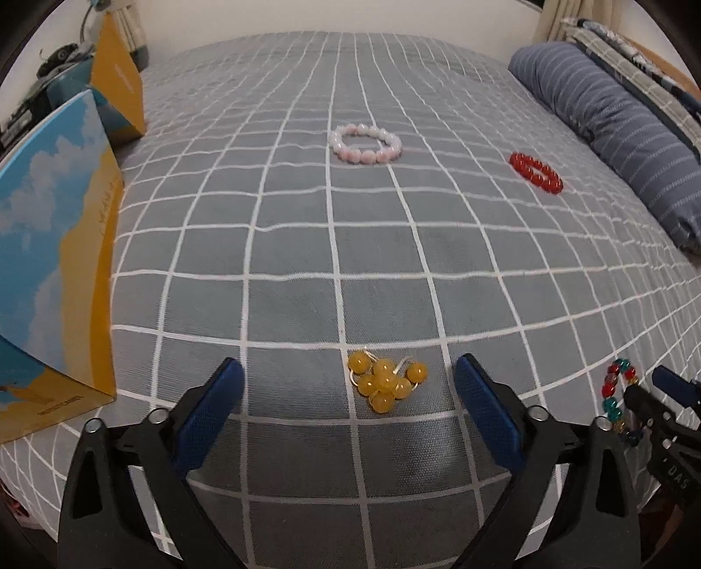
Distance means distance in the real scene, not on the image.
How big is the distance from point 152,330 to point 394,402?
5.05 inches

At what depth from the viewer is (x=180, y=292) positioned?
12.9 cm

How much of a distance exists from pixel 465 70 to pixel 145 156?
0.878m

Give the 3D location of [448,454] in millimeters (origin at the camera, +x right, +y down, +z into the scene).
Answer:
(43, 73, 95)

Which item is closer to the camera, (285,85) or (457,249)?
(457,249)

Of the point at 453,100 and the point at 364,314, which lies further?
the point at 453,100

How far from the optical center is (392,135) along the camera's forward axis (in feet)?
0.732

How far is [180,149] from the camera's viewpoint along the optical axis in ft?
0.714

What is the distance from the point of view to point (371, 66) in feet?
1.596

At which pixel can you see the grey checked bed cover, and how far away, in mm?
(333, 245), 150 mm

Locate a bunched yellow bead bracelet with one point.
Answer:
(386, 384)

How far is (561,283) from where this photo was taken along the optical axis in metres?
0.146

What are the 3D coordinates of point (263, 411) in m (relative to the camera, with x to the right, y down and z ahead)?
(-0.037, 0.055, 0.105)

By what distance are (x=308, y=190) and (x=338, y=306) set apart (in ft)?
0.299

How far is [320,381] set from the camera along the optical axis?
11.4 cm

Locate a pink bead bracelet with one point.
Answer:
(366, 143)

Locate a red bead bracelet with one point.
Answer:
(536, 172)

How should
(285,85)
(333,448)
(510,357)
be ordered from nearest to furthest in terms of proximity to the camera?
(333,448) → (510,357) → (285,85)

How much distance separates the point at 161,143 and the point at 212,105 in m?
0.139

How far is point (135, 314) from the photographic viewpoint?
11.8 cm

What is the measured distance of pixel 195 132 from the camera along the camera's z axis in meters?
0.246
